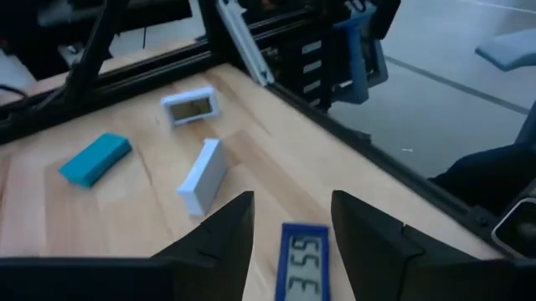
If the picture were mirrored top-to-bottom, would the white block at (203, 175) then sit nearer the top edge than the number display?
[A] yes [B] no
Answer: B
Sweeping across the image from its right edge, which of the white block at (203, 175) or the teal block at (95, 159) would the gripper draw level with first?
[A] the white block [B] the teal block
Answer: A
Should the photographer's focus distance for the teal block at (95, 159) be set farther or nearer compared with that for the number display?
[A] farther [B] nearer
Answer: A
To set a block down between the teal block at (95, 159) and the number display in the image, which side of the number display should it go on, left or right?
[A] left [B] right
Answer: A
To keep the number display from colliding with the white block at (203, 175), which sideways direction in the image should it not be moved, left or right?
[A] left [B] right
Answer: A
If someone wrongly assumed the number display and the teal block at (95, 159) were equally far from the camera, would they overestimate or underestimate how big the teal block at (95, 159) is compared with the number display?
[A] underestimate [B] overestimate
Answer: A
